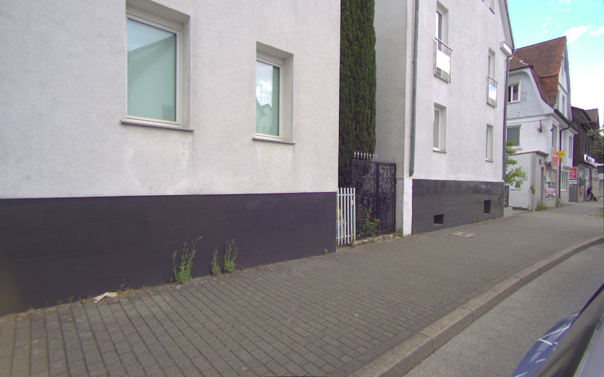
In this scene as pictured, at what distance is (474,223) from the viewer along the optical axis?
35.7 feet

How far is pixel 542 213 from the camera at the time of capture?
15831mm

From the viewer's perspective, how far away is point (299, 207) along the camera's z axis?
5526 millimetres

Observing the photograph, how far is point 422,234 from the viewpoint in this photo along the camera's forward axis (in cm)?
840

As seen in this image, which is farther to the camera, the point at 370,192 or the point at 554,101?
the point at 554,101

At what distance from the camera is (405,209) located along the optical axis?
820cm

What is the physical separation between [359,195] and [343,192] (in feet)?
1.37

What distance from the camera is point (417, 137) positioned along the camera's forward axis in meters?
8.54

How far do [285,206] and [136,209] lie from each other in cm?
232

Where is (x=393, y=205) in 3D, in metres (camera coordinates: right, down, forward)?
(2.53, 0.52, 8.24)

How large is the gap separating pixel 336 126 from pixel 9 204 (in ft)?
19.8

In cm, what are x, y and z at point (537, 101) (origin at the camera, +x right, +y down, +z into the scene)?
(1569, -530, 2048)

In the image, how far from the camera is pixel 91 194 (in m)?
3.47

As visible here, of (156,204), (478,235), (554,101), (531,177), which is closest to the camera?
(156,204)

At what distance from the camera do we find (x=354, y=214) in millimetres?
6843

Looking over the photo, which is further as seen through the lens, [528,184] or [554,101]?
[554,101]

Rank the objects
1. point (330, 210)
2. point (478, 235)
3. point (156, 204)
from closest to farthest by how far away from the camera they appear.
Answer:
1. point (156, 204)
2. point (330, 210)
3. point (478, 235)

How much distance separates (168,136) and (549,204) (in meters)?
24.3

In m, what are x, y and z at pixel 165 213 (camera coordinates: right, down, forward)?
(-1.68, 0.35, 3.98)

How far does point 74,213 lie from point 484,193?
12.9 m

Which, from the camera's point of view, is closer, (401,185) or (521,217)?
(401,185)

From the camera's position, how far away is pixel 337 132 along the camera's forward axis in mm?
6202

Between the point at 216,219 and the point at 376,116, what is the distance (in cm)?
491
